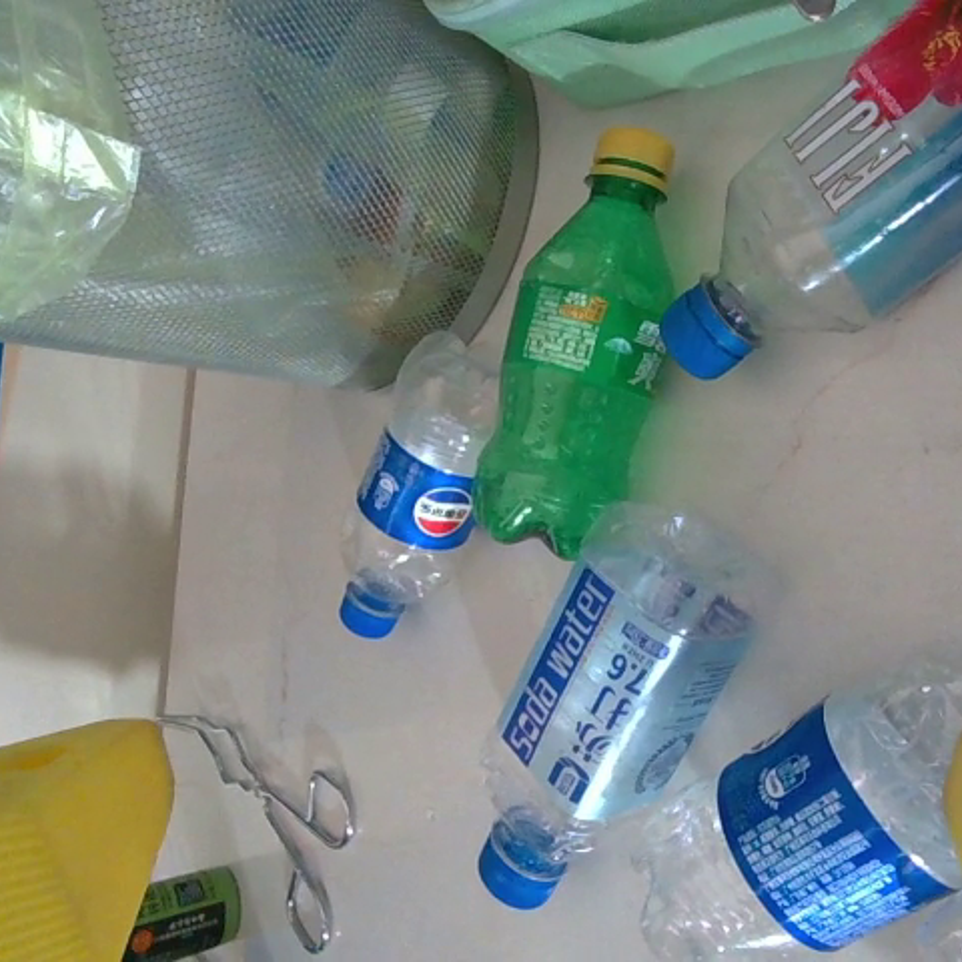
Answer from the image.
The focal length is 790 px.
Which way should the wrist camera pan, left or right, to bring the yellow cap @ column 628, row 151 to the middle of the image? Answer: Right.
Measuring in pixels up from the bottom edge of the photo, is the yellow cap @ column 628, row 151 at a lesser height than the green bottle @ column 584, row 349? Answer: No.
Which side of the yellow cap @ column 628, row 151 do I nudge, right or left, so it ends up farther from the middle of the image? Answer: Left.
